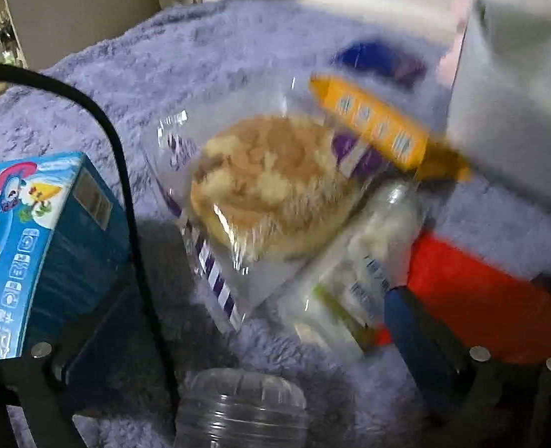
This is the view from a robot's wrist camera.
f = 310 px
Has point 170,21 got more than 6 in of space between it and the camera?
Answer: yes
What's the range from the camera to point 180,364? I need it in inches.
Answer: 4.5
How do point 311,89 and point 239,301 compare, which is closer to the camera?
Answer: point 239,301
